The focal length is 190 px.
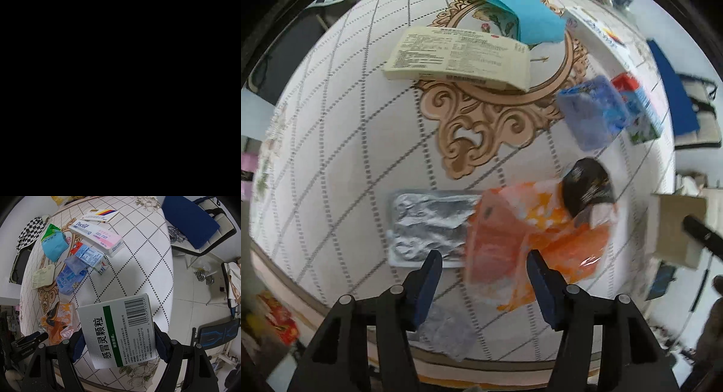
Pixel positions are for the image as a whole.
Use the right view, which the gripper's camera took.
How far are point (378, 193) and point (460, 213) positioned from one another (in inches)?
4.14

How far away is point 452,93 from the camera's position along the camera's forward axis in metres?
0.207

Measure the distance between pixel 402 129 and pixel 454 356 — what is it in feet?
1.093

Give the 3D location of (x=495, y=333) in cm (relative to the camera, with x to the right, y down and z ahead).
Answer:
(1.7, 18.6, 22.3)

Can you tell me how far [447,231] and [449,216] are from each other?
0.016m

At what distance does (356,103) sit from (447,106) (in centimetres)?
13.9

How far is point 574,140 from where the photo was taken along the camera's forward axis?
0.235 m

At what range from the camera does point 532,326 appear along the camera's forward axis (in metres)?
0.231

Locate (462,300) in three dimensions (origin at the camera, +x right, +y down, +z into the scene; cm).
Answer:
(-2.7, 12.2, 21.6)

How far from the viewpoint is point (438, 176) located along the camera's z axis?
0.210 meters

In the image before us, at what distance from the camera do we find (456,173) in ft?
0.695

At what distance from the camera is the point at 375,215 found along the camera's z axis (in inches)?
7.88

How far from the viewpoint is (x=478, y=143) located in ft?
0.701

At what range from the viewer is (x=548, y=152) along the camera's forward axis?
0.229 meters

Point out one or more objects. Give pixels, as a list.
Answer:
- blue tissue pack [589,112]
- crumpled foil blister sheet [428,226]
- blurred orange wrapper [511,234]
- dark wrapper [586,187]
- quilted tablecloth [340,156]
- small carton [638,112]
